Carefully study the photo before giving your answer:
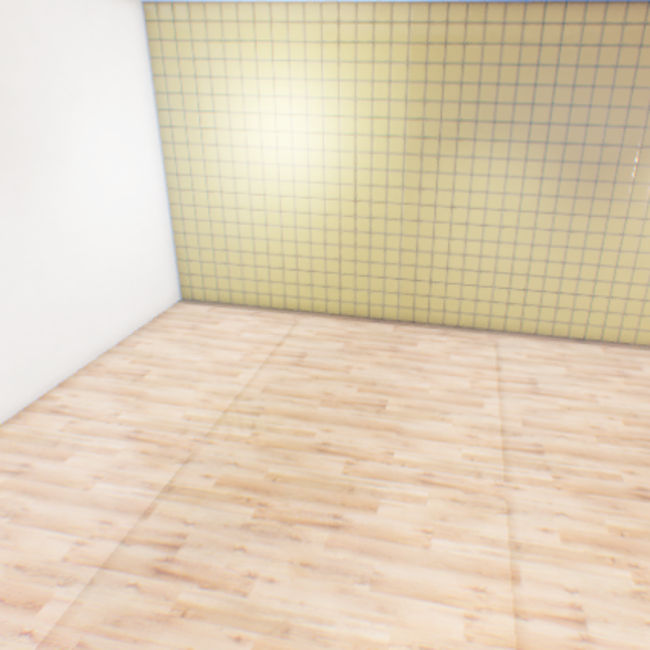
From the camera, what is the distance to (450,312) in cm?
731

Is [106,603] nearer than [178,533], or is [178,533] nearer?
[106,603]

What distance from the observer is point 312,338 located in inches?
283

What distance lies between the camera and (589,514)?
4126 mm

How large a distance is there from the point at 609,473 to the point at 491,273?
3200 millimetres

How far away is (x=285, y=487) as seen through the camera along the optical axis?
464cm

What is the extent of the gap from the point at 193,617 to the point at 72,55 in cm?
581

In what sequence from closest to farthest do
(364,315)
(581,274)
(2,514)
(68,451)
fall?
1. (2,514)
2. (68,451)
3. (581,274)
4. (364,315)

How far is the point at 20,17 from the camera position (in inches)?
200

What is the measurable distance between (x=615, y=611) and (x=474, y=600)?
38.5 inches

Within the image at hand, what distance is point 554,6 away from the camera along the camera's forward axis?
5.22 meters

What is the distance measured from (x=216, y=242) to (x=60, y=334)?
262cm

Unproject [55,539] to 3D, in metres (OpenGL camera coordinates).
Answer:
(-2.07, -1.65, -4.31)

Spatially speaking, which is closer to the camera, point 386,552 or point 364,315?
point 386,552

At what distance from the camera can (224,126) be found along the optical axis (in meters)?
7.07

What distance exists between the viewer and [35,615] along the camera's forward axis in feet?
12.3

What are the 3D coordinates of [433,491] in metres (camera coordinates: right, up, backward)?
(1.01, -1.48, -4.48)

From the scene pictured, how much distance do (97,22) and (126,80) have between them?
2.43ft

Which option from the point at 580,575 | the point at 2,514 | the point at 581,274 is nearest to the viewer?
the point at 580,575

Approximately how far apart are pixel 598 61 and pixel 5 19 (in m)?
6.43

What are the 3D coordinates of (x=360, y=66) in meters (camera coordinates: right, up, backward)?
(0.48, 3.43, -6.17)

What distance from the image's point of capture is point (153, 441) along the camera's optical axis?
5.32 metres

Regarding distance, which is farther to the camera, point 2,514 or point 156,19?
point 156,19
